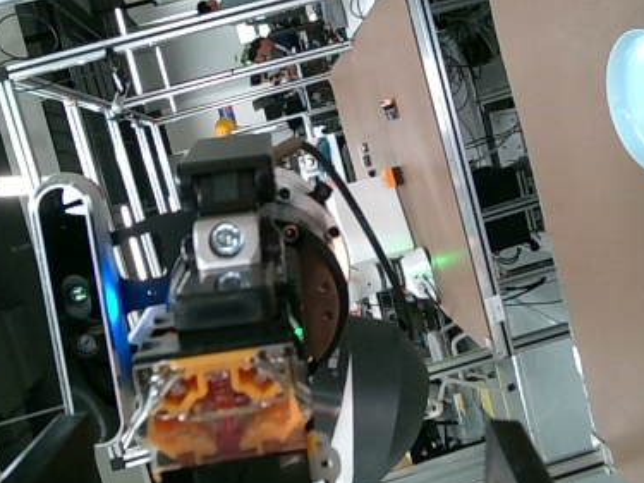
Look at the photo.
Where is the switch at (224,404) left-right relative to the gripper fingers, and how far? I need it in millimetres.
left: 15 millimetres
